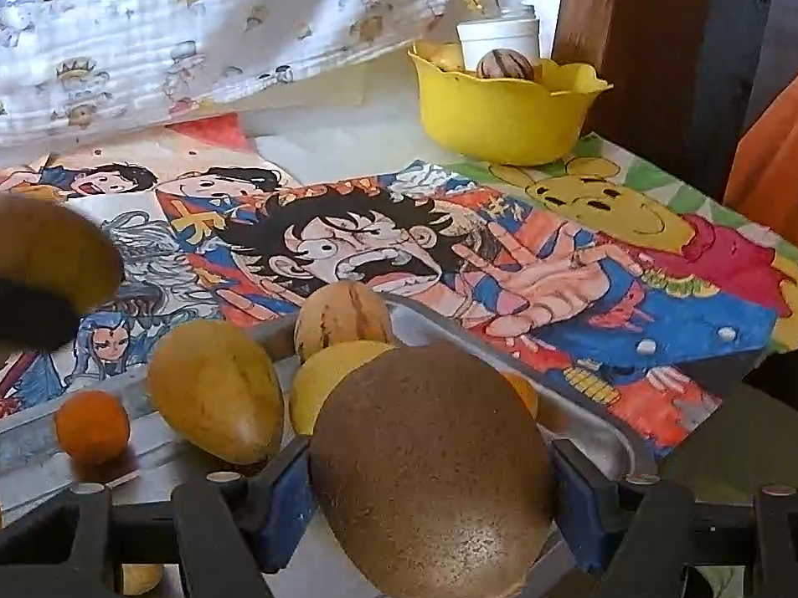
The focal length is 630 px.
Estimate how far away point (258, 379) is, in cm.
24.0
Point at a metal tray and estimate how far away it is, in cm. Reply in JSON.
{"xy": [19, 455], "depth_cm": 22.5}
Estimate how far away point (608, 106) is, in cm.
72.6
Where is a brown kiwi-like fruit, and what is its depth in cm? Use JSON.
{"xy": [429, 458], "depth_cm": 11.6}
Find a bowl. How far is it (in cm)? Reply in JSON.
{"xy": [517, 123], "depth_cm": 56.7}
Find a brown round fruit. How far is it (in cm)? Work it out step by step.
Location: (499, 62)
Opposite edges: (479, 62), (533, 65)
Size in the image = √((533 − 479)² + (65 − 62)²) = 54 px
True size ≈ 4.8 cm
Distance from the camera = focal length × true size / size in the image = 630 × 4.8 / 54 = 56.0 cm
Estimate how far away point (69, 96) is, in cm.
44.7
